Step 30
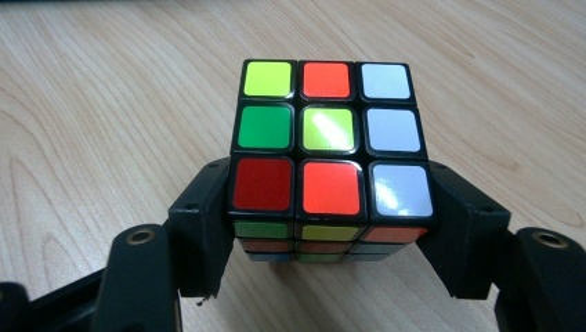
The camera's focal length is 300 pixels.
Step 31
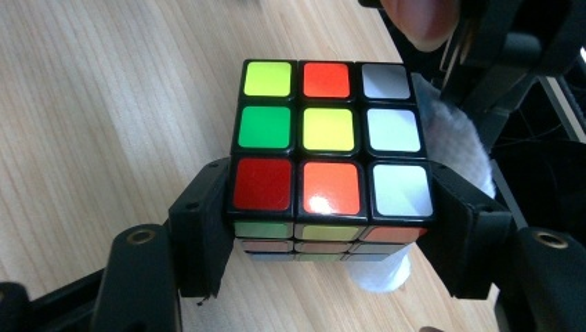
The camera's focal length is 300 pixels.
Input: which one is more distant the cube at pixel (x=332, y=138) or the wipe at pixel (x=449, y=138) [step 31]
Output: wipe
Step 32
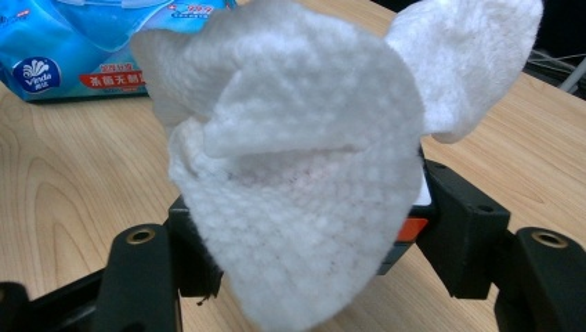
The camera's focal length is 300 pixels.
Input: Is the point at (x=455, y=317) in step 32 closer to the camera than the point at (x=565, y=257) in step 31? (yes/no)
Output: no
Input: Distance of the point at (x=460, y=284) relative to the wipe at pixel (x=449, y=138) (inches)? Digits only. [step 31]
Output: 2.2
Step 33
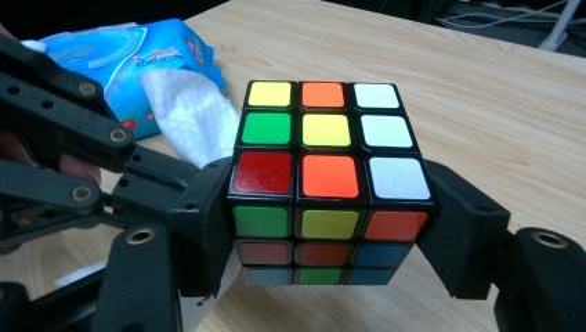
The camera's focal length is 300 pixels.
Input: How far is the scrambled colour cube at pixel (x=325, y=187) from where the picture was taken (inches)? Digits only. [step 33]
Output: 2.8
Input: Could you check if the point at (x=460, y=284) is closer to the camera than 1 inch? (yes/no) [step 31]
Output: no
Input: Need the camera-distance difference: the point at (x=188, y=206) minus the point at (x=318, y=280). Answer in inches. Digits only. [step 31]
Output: -4.9
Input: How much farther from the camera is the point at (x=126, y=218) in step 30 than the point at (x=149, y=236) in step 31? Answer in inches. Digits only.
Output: 3.2
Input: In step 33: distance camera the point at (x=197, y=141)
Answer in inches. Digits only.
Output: 4.7
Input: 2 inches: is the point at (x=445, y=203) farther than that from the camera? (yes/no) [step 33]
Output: yes
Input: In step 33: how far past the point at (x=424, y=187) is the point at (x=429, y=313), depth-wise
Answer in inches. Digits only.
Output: 3.6
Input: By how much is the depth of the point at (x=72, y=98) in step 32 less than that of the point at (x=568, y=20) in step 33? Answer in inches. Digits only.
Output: 40.6
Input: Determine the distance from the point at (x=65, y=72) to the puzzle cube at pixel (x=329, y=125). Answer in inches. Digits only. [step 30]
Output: 7.4
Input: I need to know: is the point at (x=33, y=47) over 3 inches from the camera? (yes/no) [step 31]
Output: yes
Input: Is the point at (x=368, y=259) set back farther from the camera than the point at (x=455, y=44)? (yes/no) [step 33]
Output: no
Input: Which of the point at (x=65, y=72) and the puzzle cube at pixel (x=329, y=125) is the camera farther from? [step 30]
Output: point at (x=65, y=72)
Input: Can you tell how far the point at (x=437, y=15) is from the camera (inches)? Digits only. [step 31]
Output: 3.0
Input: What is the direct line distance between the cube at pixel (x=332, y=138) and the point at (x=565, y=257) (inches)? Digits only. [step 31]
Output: 2.0
